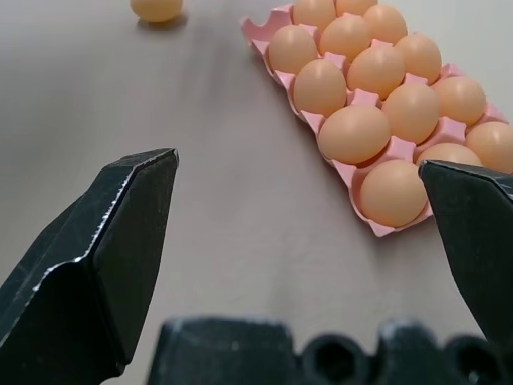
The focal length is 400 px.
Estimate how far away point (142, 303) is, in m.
0.074
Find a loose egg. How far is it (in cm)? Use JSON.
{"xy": [158, 1], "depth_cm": 36.5}
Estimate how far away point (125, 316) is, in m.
0.066
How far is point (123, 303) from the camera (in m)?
0.065
